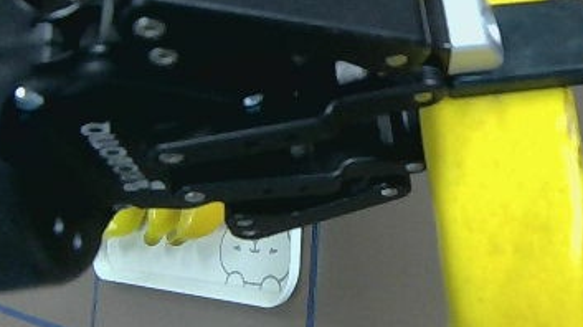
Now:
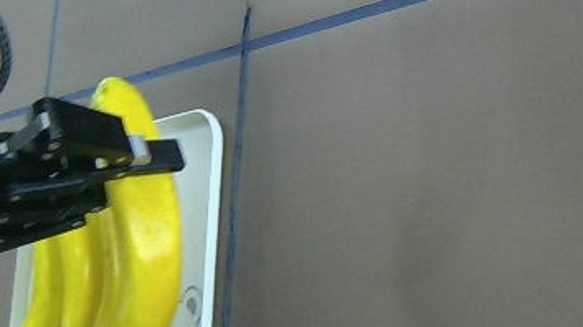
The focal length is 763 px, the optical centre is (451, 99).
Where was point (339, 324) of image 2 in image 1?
hidden
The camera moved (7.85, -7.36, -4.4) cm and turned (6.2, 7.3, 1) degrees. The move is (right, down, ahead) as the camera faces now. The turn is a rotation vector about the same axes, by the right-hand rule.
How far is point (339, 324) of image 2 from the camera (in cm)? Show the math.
Match in image 1: hidden, so can't triangulate
Depth by eye ≈ 51.2 cm
